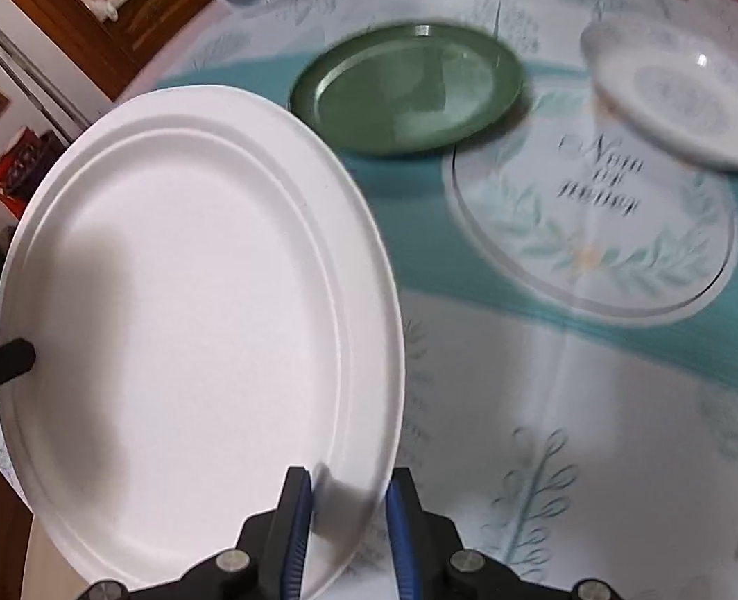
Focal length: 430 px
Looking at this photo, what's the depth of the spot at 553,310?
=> ~20.5 cm
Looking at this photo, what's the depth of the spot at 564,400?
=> ~18.5 cm
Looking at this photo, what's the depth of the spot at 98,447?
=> ~15.3 cm
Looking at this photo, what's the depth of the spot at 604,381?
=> ~18.3 cm
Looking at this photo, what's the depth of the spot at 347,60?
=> ~32.5 cm
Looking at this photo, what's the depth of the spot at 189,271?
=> ~15.1 cm
